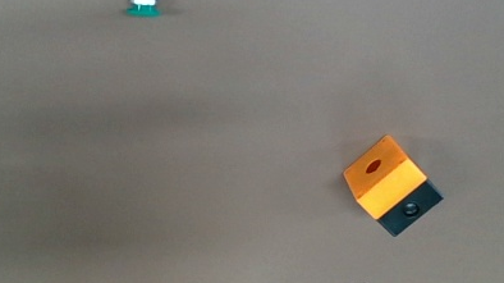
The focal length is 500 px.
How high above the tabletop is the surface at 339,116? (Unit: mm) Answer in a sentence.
It's 0 mm up.
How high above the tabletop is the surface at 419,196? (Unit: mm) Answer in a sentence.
Its height is 74 mm.
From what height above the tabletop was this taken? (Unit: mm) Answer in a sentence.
The camera is at 554 mm.
